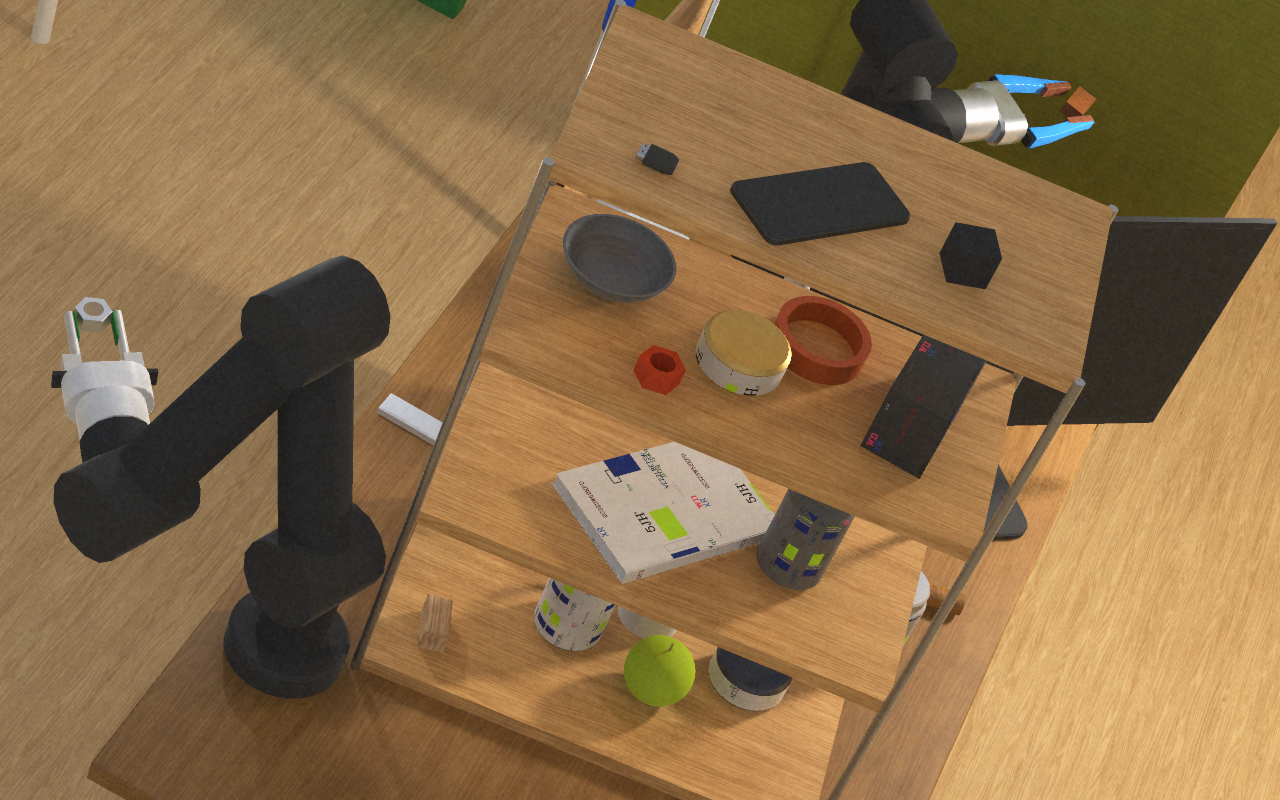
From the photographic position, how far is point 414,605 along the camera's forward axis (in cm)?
296.4

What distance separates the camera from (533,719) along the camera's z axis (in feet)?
9.540

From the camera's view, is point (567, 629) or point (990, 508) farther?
point (990, 508)

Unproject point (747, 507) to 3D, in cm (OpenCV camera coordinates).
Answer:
(10.7, 10.7, 286.3)

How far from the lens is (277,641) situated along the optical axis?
2.829m

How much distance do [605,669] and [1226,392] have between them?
77.73 inches

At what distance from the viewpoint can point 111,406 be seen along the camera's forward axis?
2753 mm

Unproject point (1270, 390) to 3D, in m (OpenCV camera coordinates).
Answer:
(1.031, -0.016, 4.709)

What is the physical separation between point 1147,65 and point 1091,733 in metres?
1.103

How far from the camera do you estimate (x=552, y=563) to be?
2750mm

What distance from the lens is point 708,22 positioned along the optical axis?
331.3cm

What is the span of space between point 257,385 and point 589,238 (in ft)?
1.126

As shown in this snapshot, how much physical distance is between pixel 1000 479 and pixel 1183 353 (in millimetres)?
262

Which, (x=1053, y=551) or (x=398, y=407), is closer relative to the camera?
(x=398, y=407)

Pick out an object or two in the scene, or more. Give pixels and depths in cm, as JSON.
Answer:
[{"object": "block", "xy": [970, 255], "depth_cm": 247.6}]

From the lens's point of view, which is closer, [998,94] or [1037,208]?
[1037,208]

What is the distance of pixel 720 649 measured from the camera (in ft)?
9.865

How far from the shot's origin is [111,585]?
367.9cm
